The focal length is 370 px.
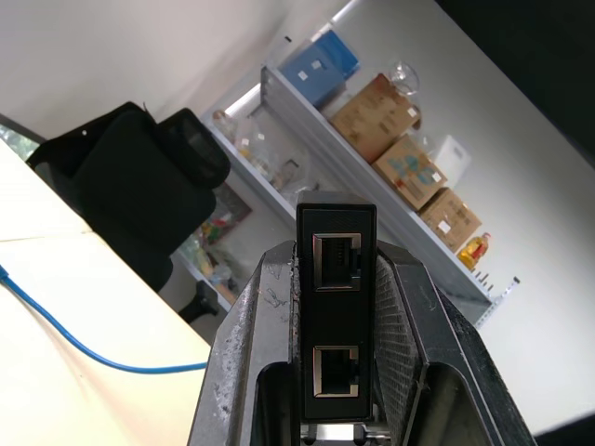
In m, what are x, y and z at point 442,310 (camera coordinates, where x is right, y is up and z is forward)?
(0.027, -0.016, 0.068)

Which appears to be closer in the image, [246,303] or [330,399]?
[246,303]

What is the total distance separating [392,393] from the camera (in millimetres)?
73

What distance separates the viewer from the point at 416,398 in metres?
0.06

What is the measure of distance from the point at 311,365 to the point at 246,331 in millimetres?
33

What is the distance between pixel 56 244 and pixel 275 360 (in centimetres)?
51.7

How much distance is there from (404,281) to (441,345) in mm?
16

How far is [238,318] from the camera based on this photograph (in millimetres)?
71

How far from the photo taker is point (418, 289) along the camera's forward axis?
7.3cm

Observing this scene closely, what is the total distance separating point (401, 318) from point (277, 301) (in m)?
0.02

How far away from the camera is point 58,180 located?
0.81 metres

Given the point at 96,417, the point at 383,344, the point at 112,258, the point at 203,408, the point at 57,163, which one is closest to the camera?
the point at 203,408

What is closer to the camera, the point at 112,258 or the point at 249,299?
the point at 249,299

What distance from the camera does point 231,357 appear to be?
0.06 meters

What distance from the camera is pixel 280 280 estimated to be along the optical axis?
0.254 feet

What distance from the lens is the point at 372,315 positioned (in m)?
0.09

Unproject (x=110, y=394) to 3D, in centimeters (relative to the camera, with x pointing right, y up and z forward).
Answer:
(-17.1, -15.5, 33.1)
